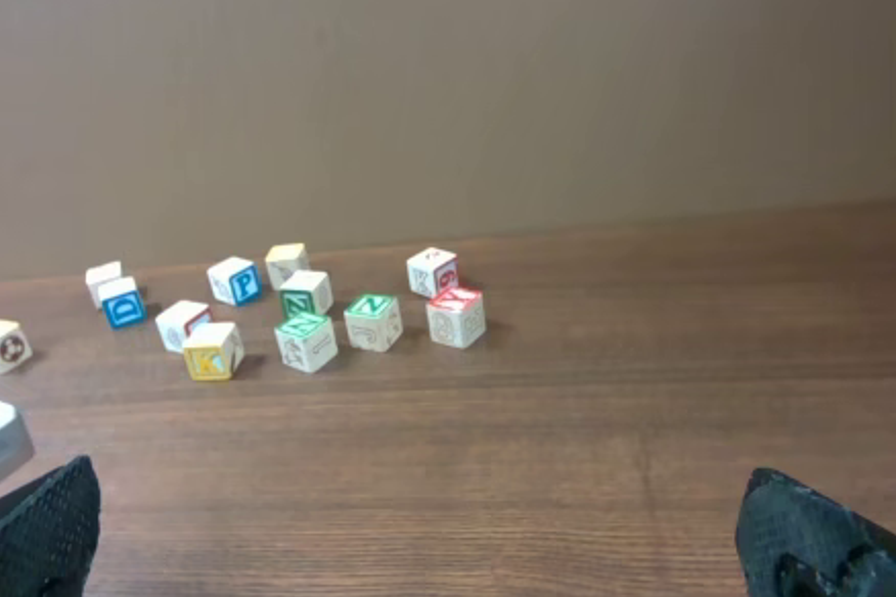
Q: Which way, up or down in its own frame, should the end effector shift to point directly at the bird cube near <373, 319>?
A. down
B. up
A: A
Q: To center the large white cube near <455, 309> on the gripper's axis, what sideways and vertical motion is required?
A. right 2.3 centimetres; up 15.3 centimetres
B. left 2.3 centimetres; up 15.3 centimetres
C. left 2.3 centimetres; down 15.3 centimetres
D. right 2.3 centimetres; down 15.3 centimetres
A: D
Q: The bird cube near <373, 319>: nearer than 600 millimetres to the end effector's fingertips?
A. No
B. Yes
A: B
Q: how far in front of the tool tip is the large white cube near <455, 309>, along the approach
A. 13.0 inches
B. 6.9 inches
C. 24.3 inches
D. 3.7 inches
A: A
